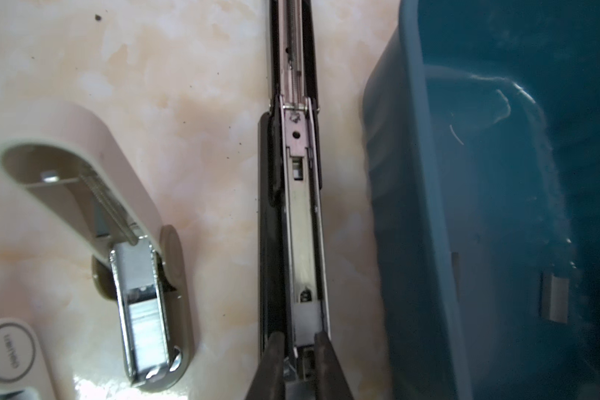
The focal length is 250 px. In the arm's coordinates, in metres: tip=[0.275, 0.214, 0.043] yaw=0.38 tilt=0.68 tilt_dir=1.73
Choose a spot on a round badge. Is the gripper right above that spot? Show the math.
Round badge: at (8, 353)
Going straight down, the gripper lands at: (293, 344)
Offset right in the image ≈ -0.107 m
Offset up in the image ≈ -0.003 m
Image right, in the arm's axes = (cos(yaw), sin(yaw)) = (cos(0.38), sin(0.38)) = (0.929, 0.371)
Image up, in the arm's axes = (-sin(yaw), cos(yaw)) = (-0.371, 0.929)
Move = offset right * image right + offset up * image up = -0.107 * (0.929, 0.371) + (-0.003) * (-0.371, 0.929) = (-0.098, -0.042) m
Goal = tip + move = (0.275, 0.214) + (-0.098, -0.042) = (0.177, 0.172) m
Length of the move = sqrt((-0.098)^2 + (-0.042)^2) = 0.107 m
Lined up (within 0.02 m)? 0.107 >= 0.02, so no
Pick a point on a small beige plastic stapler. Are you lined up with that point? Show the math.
Small beige plastic stapler: at (125, 197)
Going straight down, the gripper lands at: (293, 344)
Offset right in the image ≈ -0.057 m
Offset up in the image ≈ 0.048 m
Image right, in the arm's axes = (cos(yaw), sin(yaw)) = (cos(0.38), sin(0.38)) = (0.929, 0.371)
Image up, in the arm's axes = (-sin(yaw), cos(yaw)) = (-0.371, 0.929)
Move = offset right * image right + offset up * image up = -0.057 * (0.929, 0.371) + 0.048 * (-0.371, 0.929) = (-0.071, 0.023) m
Goal = tip + move = (0.275, 0.214) + (-0.071, 0.023) = (0.204, 0.237) m
Length of the move = sqrt((-0.071)^2 + 0.023^2) = 0.075 m
Lined up (within 0.02 m)? 0.075 >= 0.02, so no
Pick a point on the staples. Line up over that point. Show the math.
Staples: at (553, 297)
Going straight down, the gripper lands at: (293, 344)
Offset right in the image ≈ 0.172 m
Offset up in the image ≈ 0.008 m
Image right, in the arm's axes = (cos(yaw), sin(yaw)) = (cos(0.38), sin(0.38)) = (0.929, 0.371)
Image up, in the arm's axes = (-sin(yaw), cos(yaw)) = (-0.371, 0.929)
Move = offset right * image right + offset up * image up = 0.172 * (0.929, 0.371) + 0.008 * (-0.371, 0.929) = (0.157, 0.071) m
Goal = tip + move = (0.275, 0.214) + (0.157, 0.071) = (0.432, 0.285) m
Length of the move = sqrt(0.157^2 + 0.071^2) = 0.172 m
Lined up before the move (within 0.02 m)? 0.172 >= 0.02, so no
